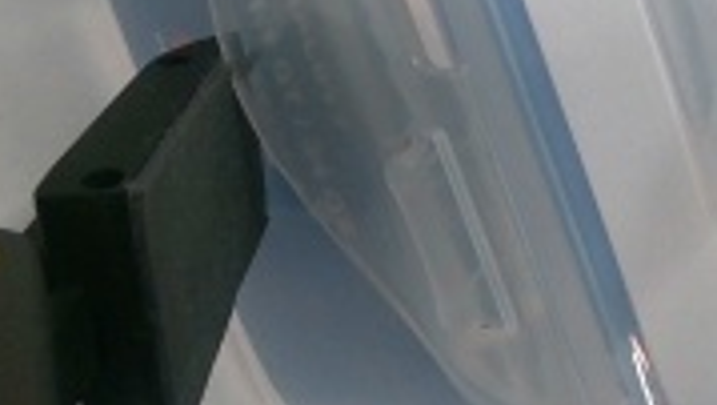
Along the camera's viewing axis, the surface at [238, 2] is 8.2 cm out.
In camera coordinates, the surface at [678, 58] has a depth of 8.5 cm.
The distance separating the surface at [310, 298] and the surface at [678, 58] is roughly 4.9 cm.
From the lens, the surface at [598, 242] is about 7.1 cm away.
Measured from the camera, the surface at [686, 306] is 8.1 cm away.
The distance of the surface at [526, 250] from the surface at [394, 34] is about 2.1 cm.
The z-distance from the camera to the surface at [526, 250] is 7.1 cm.
In camera coordinates, the surface at [310, 298] has a depth of 10.2 cm.
